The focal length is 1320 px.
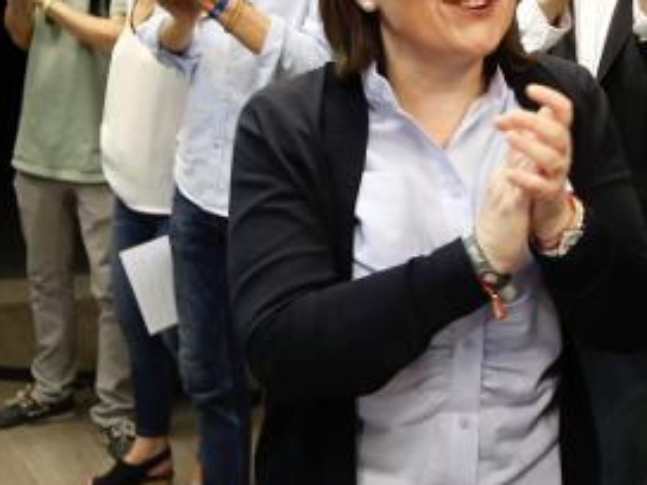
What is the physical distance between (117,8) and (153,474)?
1.27 meters

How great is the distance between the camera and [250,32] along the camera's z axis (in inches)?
101

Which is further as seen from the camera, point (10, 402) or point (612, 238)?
point (10, 402)

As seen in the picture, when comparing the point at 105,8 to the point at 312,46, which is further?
the point at 105,8

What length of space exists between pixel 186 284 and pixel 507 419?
1589 mm

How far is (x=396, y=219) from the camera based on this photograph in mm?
1523

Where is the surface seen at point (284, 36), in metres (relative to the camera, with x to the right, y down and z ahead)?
(-0.08, -0.41, 2.61)

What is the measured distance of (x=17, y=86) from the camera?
5.99 meters

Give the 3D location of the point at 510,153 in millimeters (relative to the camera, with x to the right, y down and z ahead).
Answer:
(194, -92, 1360)

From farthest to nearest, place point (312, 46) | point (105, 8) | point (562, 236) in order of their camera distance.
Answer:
point (105, 8)
point (312, 46)
point (562, 236)

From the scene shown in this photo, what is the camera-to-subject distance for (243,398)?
10.3 ft

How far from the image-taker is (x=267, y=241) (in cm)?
151

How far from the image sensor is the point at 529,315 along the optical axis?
1.53 meters

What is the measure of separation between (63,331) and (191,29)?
165cm

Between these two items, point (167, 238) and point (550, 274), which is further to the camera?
point (167, 238)

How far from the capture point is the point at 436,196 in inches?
60.7

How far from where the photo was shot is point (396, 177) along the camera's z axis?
1.54 meters

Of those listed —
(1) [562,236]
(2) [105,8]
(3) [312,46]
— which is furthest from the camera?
(2) [105,8]

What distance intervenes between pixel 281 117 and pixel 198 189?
4.47ft

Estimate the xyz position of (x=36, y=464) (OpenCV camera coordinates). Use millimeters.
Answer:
(-789, 614, 3854)

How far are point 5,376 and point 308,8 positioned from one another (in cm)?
217

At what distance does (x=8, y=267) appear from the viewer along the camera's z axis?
18.5ft

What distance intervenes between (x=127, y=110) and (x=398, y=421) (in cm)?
202
